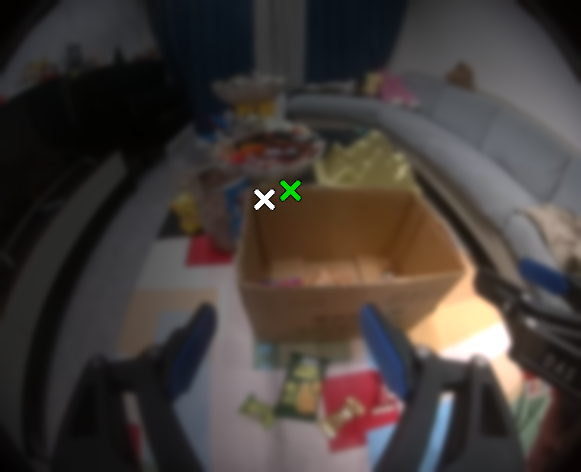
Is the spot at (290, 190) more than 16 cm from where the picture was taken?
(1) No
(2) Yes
2
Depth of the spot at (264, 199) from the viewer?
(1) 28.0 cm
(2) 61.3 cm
1
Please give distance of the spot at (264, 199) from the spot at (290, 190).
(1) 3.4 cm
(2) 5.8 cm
1
